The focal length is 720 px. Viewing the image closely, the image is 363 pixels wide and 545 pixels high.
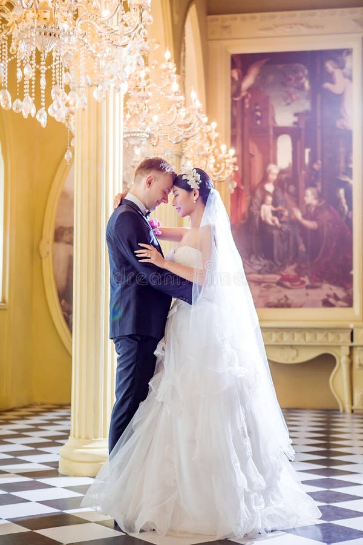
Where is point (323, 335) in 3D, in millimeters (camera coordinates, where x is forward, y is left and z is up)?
(9734, -1916, -846)

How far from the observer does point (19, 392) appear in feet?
31.9

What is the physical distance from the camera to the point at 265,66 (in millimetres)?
10719

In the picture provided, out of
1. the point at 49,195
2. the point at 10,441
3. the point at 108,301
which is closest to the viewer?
the point at 108,301

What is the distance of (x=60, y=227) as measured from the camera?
10.2 m

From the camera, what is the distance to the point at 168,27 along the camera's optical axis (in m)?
8.34

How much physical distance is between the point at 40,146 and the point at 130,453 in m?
7.49

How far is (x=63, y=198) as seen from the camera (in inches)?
404

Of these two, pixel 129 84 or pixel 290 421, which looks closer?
pixel 129 84

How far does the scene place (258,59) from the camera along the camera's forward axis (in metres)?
10.8

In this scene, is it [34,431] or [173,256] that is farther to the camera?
[34,431]

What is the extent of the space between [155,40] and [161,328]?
4.29m

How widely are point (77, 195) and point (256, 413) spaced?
2.23 meters

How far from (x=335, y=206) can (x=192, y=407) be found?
732 centimetres

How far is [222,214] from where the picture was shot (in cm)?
391

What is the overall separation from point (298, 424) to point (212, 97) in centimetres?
508

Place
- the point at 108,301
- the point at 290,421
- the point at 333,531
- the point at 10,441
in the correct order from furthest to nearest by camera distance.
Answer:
1. the point at 290,421
2. the point at 10,441
3. the point at 108,301
4. the point at 333,531

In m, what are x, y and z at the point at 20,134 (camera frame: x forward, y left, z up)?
(9.89, 2.21, 1.90)

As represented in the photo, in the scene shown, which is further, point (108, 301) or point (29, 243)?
point (29, 243)

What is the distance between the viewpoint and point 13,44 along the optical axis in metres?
4.62

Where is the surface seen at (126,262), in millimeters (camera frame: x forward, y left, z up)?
(3809, 292, 53)

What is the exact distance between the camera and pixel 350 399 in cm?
978

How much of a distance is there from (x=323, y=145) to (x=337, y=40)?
5.15 feet
